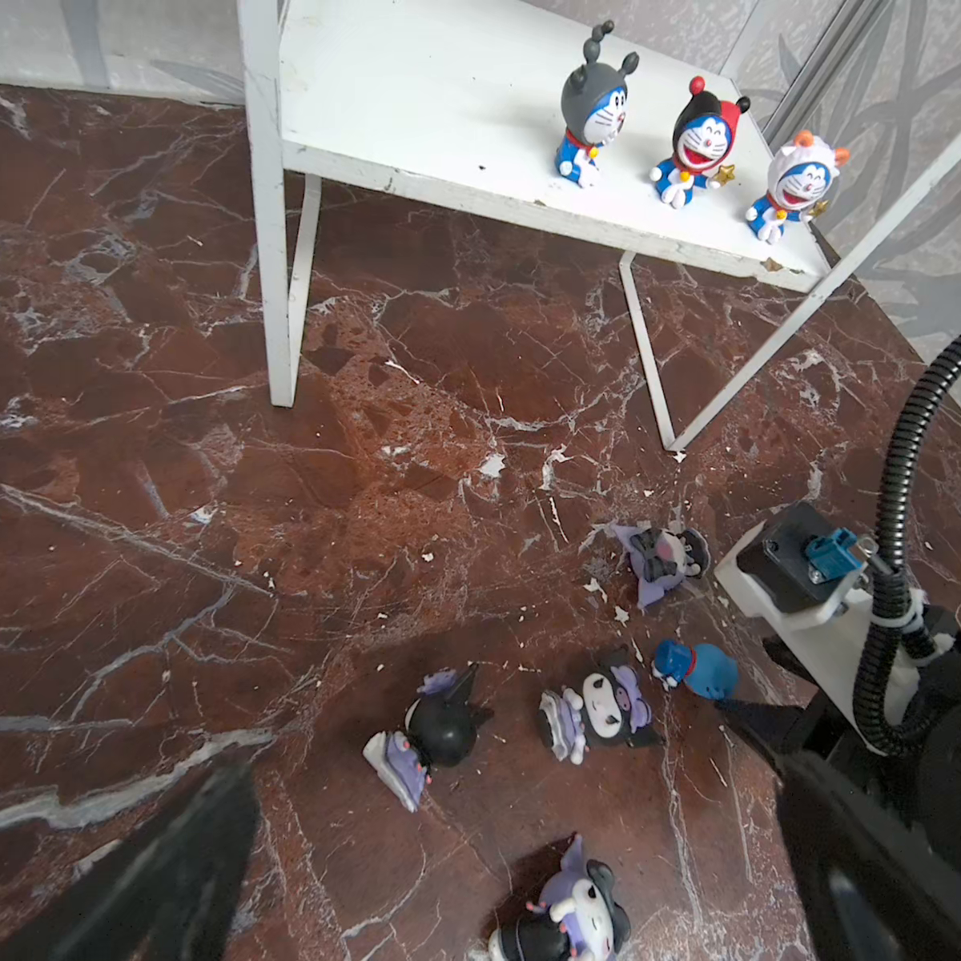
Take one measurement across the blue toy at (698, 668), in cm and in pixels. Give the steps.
True size ≈ 5.2 cm
Edge pixels: (653, 657), (737, 678)
Size in the image = √((737 - 653)² + (678 - 657)²) = 87 px
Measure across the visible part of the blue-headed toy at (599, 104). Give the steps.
True size ≈ 2.9 cm
Edge pixels: (561, 95), (626, 111)
Size in the image = √((626 - 561)² + (111 - 95)²) = 67 px
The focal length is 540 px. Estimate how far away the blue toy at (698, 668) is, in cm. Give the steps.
Depth = focal length · true size / size in the image = 540 · 5.2 / 87 = 32.3 cm
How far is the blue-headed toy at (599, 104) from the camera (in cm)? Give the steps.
Depth = focal length · true size / size in the image = 540 · 2.9 / 67 = 23.4 cm
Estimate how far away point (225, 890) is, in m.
0.09
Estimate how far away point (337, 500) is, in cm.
32.3
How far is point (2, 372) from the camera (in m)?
0.30
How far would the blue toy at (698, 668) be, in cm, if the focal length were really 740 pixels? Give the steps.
Depth = focal length · true size / size in the image = 740 · 5.2 / 87 = 44.2 cm
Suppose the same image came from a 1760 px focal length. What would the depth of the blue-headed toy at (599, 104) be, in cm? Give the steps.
Depth = focal length · true size / size in the image = 1760 · 2.9 / 67 = 76.2 cm
